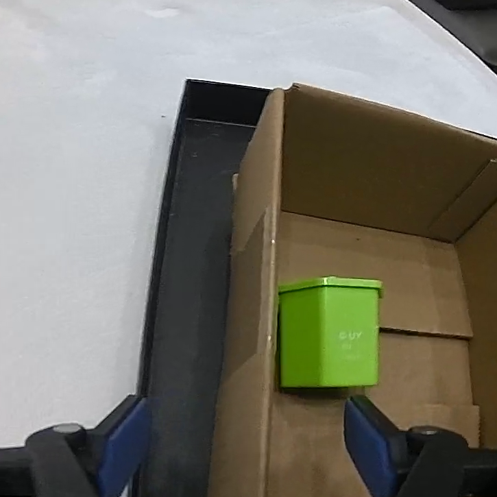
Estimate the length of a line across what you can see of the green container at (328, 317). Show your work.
Real size ≈ 4.7 cm
Edges: (330, 276), (330, 386)
Size in pixels = 386 - 276 = 110 px
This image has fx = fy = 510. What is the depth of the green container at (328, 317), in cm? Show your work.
Distance from the camera = focal length · real size / size in pixels = 510 · 4.7 / 110 = 21.8 cm
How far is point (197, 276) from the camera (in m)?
0.27
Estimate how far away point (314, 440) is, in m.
0.23
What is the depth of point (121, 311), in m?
0.26
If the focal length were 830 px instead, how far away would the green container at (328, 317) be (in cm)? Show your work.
Distance from the camera = focal length · real size / size in pixels = 830 · 4.7 / 110 = 35.5 cm
